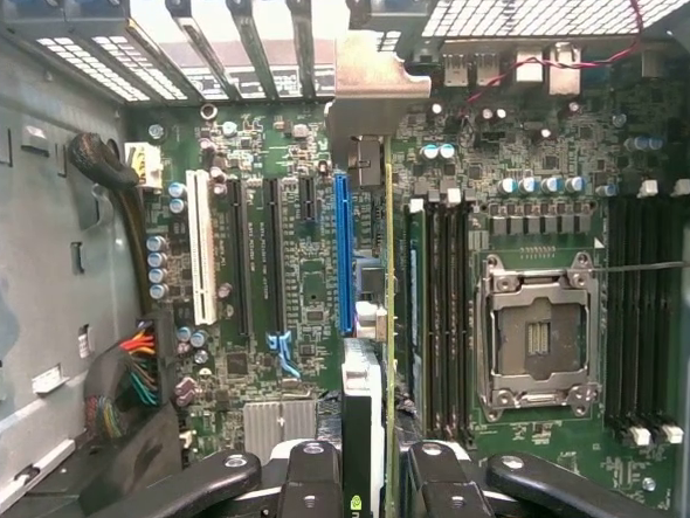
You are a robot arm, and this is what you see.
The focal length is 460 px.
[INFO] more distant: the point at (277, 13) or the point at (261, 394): The point at (261, 394).
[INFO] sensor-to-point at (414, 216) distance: 256 millimeters.
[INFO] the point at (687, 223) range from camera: 278 millimeters.
